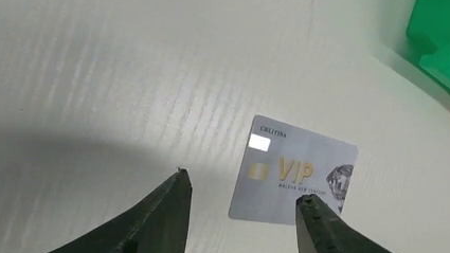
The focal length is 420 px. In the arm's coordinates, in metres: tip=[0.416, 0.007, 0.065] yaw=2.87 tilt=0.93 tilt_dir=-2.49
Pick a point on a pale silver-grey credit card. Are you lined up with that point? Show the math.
Pale silver-grey credit card: pixel (289, 162)
Spot straight below the gripper: (184, 179)
Gap right in the picture ≈ 0.065 m
Gap up in the picture ≈ -0.001 m
Picture right, in the arm's axes = (cos(yaw), sin(yaw)) = (cos(2.87), sin(2.87)) = (-0.963, 0.268)
Picture up, in the arm's axes = (-sin(yaw), cos(yaw)) = (-0.268, -0.963)
Move = gap right * picture right + gap up * picture up = 0.065 * (-0.963, 0.268) + (-0.001) * (-0.268, -0.963) = (-0.062, 0.018) m
New position = tip + move = (0.416, 0.007) + (-0.062, 0.018) = (0.354, 0.025) m
Distance to move = sqrt((-0.062)^2 + 0.018^2) = 0.065 m
Lined up (within 0.02 m)? 0.065 >= 0.02, so no
